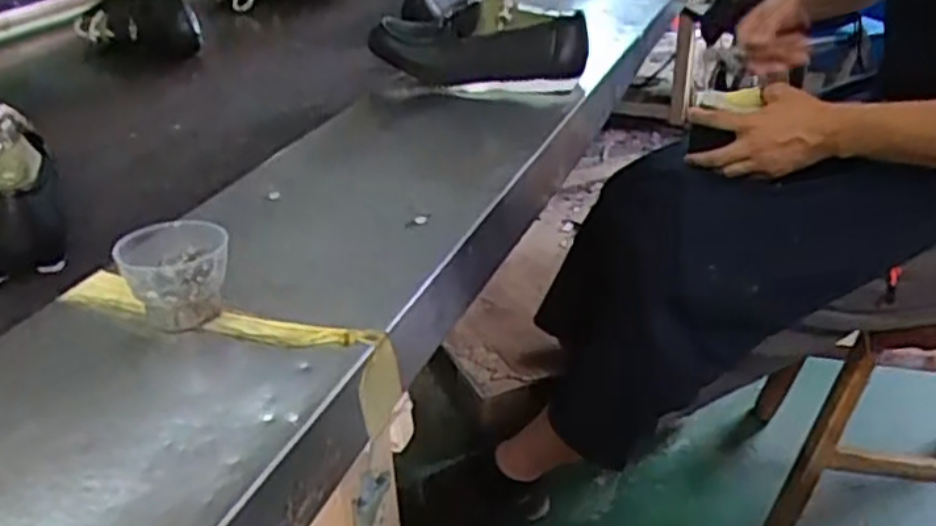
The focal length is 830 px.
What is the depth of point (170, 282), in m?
0.49
